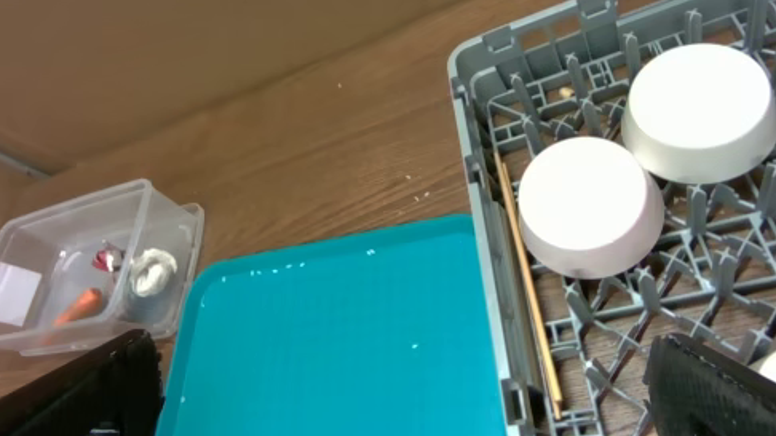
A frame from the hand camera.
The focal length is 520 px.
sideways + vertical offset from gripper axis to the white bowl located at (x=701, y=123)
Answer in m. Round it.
It's 0.22 meters right and 0.06 meters down in the gripper's frame.

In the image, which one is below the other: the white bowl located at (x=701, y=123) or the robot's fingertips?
The robot's fingertips appear below the white bowl located at (x=701, y=123) in the image.

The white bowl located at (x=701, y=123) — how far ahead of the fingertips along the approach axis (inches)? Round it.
Around 12 inches forward.

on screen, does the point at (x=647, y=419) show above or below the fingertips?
The point at (x=647, y=419) appears below the fingertips in the photo.

